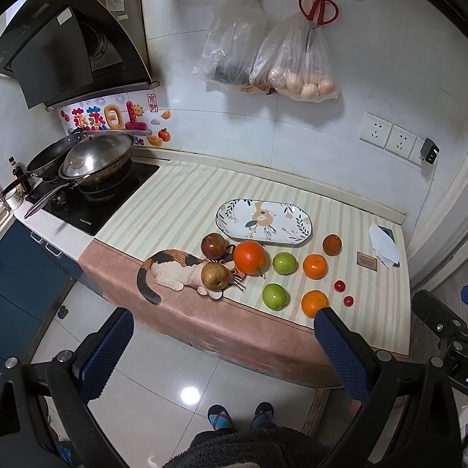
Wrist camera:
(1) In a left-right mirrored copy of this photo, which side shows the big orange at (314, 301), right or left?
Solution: Left
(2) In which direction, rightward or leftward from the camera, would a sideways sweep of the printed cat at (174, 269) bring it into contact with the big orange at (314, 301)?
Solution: Rightward
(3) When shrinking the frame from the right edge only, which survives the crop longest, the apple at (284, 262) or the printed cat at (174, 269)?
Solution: The printed cat
